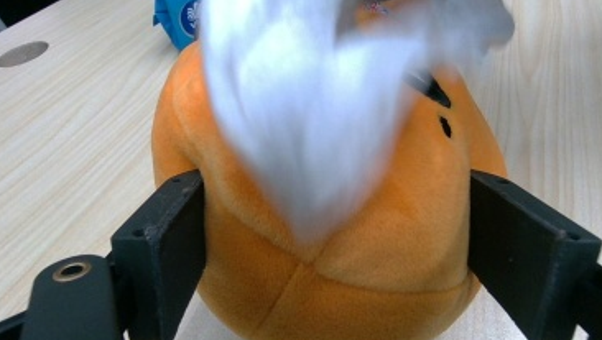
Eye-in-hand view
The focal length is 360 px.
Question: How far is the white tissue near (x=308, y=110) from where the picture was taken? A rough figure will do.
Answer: Close to 7 centimetres.

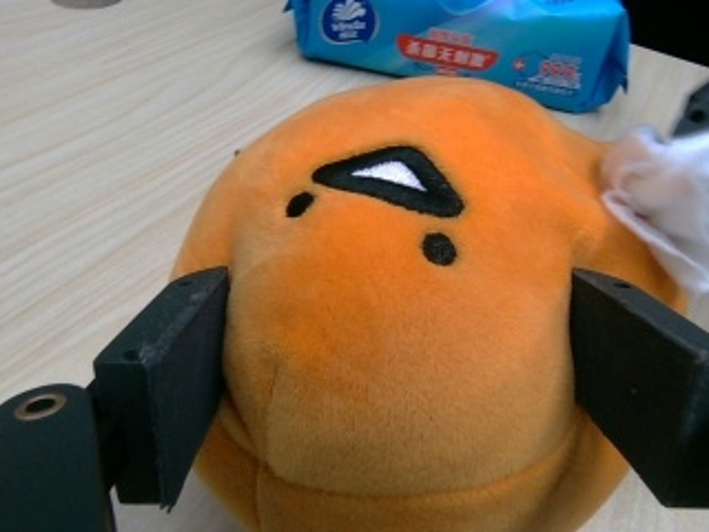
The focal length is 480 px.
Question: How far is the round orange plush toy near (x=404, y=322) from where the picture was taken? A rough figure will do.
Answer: Close to 7 centimetres.

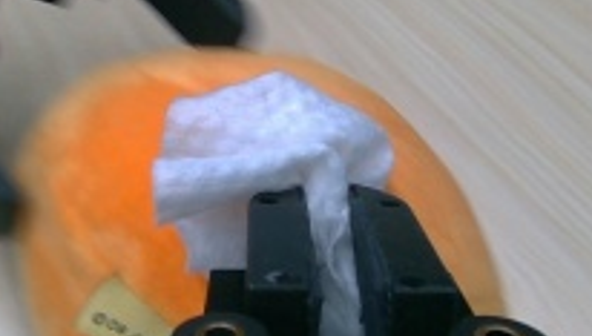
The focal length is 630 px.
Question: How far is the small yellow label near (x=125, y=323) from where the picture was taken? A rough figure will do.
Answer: Close to 11 centimetres.

